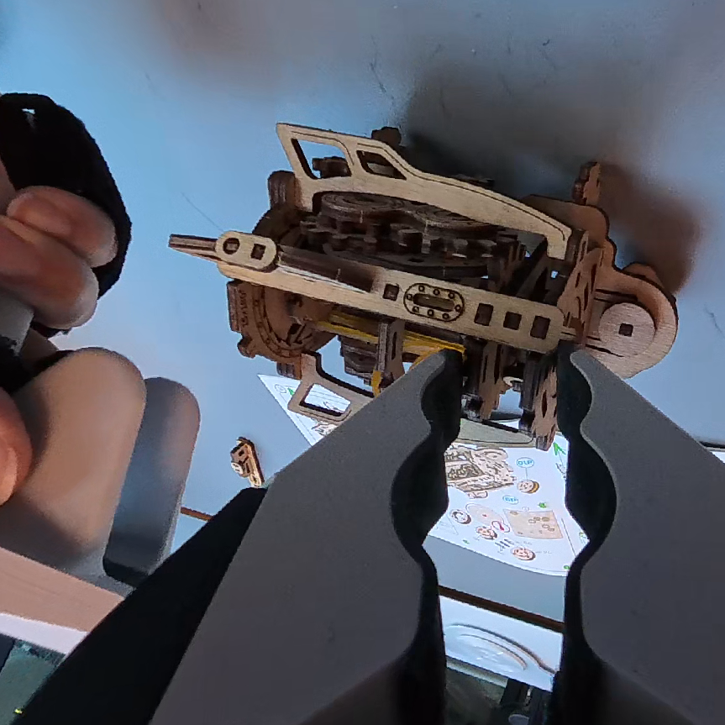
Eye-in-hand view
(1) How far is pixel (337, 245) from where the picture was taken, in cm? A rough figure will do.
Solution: 17 cm
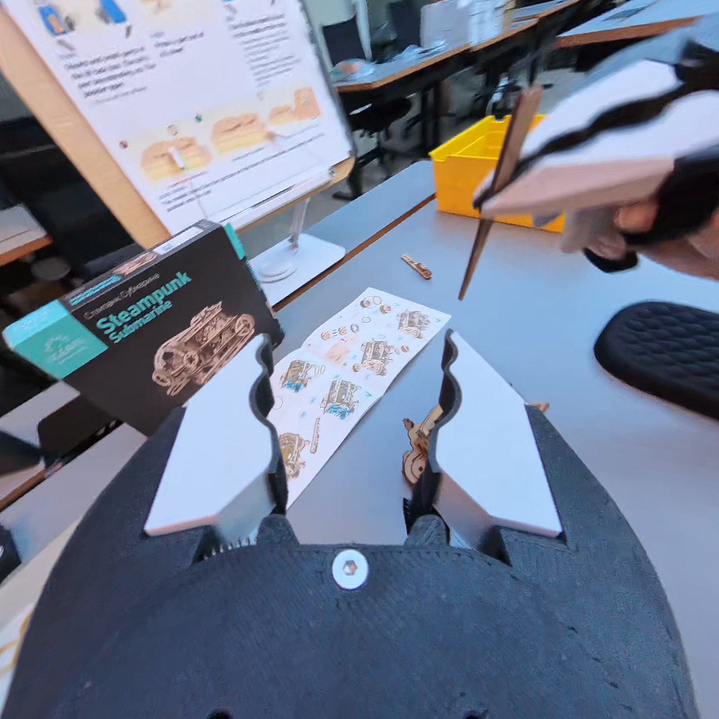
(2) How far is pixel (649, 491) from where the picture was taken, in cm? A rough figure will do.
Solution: 23 cm
